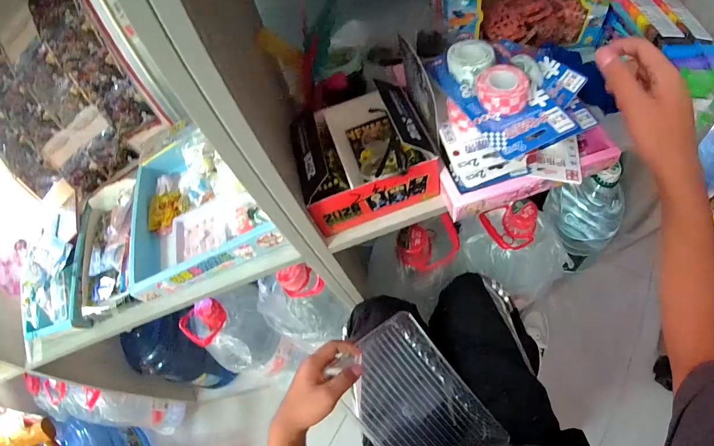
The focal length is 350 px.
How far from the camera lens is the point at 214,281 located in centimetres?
42.9

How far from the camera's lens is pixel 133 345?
0.727 metres

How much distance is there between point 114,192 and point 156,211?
0.325 feet

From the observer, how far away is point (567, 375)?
0.897 m

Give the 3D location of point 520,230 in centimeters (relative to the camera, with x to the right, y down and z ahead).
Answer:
(33.8, 1.4, 68.0)

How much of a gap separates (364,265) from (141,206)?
0.529 metres

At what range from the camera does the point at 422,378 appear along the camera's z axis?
19.53 inches

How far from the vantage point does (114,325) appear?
0.418 m

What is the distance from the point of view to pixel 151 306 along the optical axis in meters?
0.437

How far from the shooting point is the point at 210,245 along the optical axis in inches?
16.92

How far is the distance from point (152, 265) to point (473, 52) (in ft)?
1.616

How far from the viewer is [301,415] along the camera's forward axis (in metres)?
0.372

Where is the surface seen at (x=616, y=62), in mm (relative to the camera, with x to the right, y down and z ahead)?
(205, -139, 209)

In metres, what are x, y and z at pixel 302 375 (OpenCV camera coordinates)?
(-0.073, 0.185, 0.404)

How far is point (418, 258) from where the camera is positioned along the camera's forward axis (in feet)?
2.346
